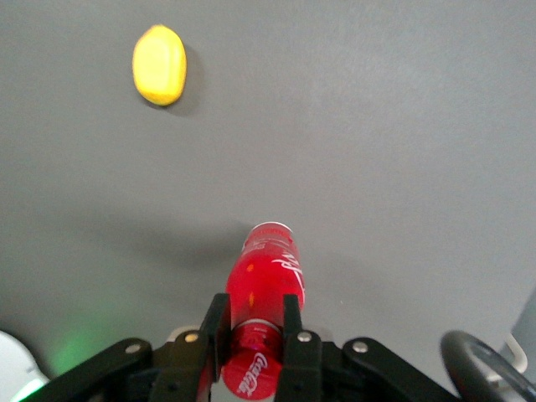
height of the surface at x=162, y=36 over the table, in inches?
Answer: It's 1.5 in up.
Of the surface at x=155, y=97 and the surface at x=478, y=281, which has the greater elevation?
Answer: It's the surface at x=155, y=97.
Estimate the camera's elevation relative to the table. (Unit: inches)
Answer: It's 15.8 in up.
